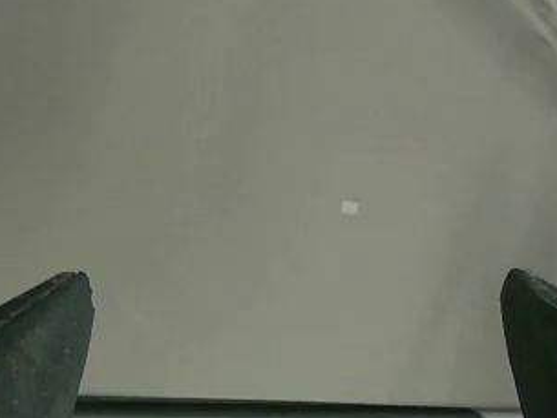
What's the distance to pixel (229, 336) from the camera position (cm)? 37.7 centimeters
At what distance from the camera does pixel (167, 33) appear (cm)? 31.3 centimeters
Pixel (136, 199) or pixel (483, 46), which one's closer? pixel (136, 199)
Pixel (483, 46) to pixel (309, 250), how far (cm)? 18.4 centimeters
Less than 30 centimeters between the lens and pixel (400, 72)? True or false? false
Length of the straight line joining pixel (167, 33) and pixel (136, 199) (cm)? 7.5 centimeters
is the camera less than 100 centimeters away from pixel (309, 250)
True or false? true
